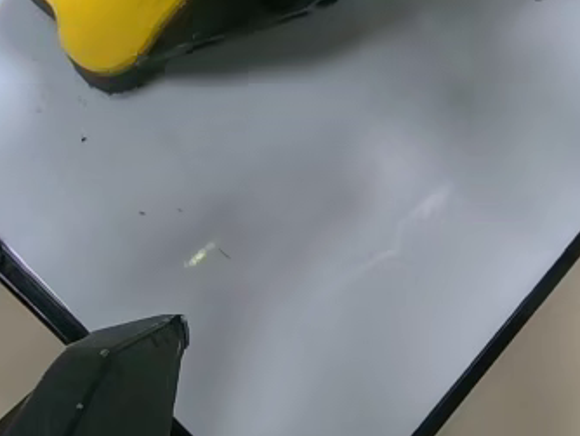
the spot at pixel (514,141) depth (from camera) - 17 centimetres.
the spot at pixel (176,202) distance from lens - 14 centimetres.
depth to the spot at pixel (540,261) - 16 centimetres.
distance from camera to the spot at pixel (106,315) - 13 centimetres.
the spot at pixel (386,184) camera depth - 16 centimetres.
